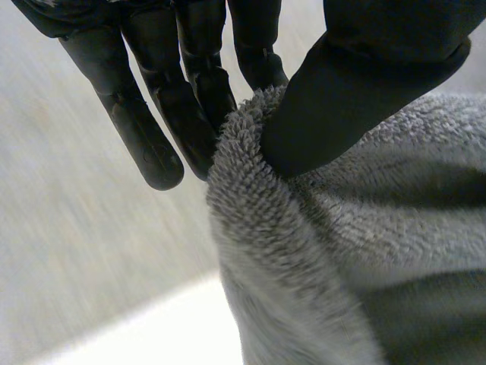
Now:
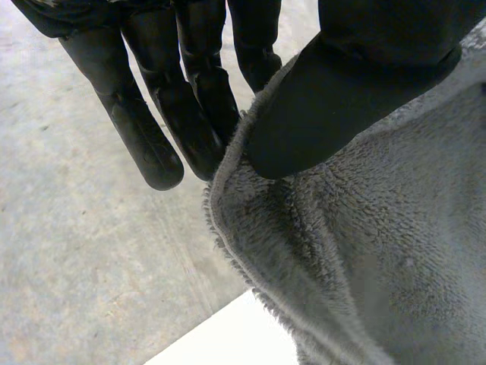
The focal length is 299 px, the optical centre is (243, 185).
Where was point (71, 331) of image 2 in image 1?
[107, 268]
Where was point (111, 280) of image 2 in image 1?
[148, 225]
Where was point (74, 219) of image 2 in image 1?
[117, 161]
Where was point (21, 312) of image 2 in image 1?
[65, 243]
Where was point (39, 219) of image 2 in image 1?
[86, 157]
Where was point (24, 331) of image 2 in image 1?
[67, 261]
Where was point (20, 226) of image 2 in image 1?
[69, 161]
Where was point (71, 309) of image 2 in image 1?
[109, 247]
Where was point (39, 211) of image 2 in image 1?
[87, 150]
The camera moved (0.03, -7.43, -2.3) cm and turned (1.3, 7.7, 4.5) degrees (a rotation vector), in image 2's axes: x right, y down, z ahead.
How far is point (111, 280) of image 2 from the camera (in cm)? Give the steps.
Match in image 1: (148, 225)
Lens distortion: small
Without the rotation = (148, 225) rotated by (-1.3, -7.7, -4.5) degrees = (105, 244)
Shift in y = 244 − 280 = -36 px
Pixels from centre = 244 − 185 = 59 px
Depth = (focal length × move down − pixels from centre × move ahead) ÷ shift = (299 × (-7.43) − 59 × (-2.3)) ÷ (-36) = (-2221.57 − (-135.7)) ÷ (-36) = -2085.87 ÷ (-36) = 57.9 cm
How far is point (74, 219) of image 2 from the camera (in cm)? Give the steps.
Match in image 1: (117, 161)
Lens distortion: small
Without the rotation = (117, 161) rotated by (-1.3, -7.7, -4.5) degrees = (65, 179)
Shift in y = 179 − 219 = -40 px
Pixels from centre = 179 − 185 = -6 px
Depth = (focal length × move down − pixels from centre × move ahead) ÷ shift = (299 × (-7.43) − (-6) × (-2.3)) ÷ (-40) = (-2221.57 − 13.8) ÷ (-40) = -2235.37 ÷ (-40) = 55.9 cm
